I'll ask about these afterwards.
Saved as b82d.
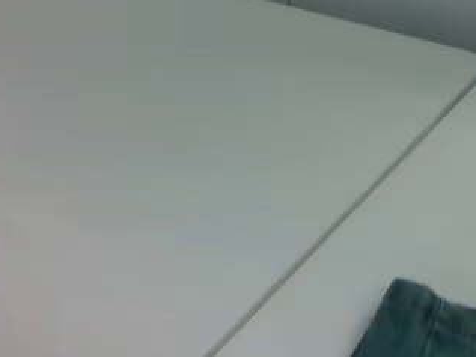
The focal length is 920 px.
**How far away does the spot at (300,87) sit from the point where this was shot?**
83.0 centimetres

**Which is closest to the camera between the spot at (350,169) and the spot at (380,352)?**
the spot at (380,352)

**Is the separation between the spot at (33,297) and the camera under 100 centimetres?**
yep

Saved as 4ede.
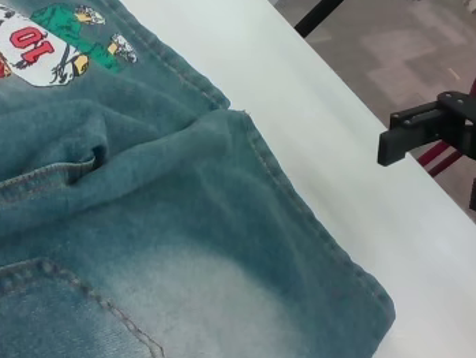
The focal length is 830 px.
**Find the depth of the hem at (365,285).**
57.2 centimetres

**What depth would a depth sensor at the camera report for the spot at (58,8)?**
53.0 centimetres

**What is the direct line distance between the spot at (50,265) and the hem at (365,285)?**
27.5 centimetres

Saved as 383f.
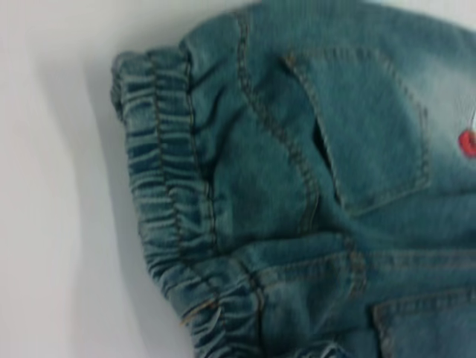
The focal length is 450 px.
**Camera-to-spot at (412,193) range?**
33.6 centimetres

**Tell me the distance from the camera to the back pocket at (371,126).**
33.9 centimetres

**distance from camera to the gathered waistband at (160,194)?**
22.3 centimetres

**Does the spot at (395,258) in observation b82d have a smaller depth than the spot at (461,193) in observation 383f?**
nope

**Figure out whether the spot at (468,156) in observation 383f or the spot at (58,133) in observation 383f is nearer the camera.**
the spot at (58,133) in observation 383f

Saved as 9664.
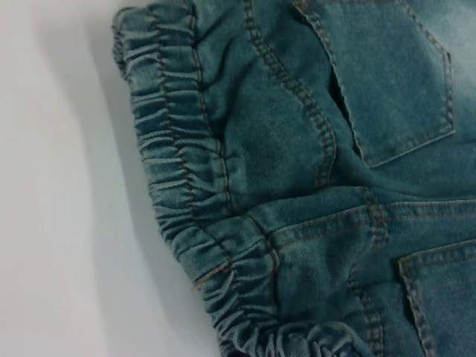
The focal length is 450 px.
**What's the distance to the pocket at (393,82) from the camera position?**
31.9 centimetres

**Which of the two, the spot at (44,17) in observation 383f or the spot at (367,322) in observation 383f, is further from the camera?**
the spot at (367,322) in observation 383f

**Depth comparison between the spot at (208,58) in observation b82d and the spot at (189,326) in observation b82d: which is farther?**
the spot at (208,58) in observation b82d

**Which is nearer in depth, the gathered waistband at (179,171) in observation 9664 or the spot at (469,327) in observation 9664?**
the gathered waistband at (179,171) in observation 9664

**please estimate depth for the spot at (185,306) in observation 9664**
21.0 centimetres

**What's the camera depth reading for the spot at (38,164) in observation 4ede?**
37.8 centimetres

